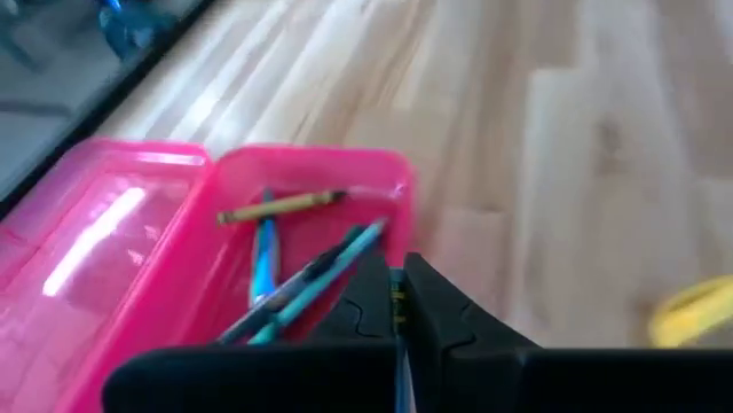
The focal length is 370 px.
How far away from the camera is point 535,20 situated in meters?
0.343

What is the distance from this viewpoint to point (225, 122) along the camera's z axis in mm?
354

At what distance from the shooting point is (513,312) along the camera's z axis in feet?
0.644

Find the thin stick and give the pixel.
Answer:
(396, 301)

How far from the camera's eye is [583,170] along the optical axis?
238 mm

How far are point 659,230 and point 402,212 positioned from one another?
0.475 ft

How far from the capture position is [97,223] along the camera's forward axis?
12.14 inches

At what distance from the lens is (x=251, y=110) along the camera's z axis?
1.163 ft

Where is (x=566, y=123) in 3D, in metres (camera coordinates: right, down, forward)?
(0.141, -0.062, 0.264)

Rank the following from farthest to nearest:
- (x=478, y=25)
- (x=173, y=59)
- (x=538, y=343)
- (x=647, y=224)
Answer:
(x=173, y=59)
(x=478, y=25)
(x=647, y=224)
(x=538, y=343)

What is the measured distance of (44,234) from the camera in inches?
12.03

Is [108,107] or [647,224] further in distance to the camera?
[108,107]

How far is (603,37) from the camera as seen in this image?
12.21 inches

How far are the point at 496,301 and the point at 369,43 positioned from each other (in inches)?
11.47

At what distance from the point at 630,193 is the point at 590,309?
3.21 inches

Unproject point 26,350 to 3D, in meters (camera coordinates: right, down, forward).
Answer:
(-0.231, 0.095, 0.248)

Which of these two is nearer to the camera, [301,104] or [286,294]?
[286,294]

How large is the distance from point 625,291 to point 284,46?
0.389m
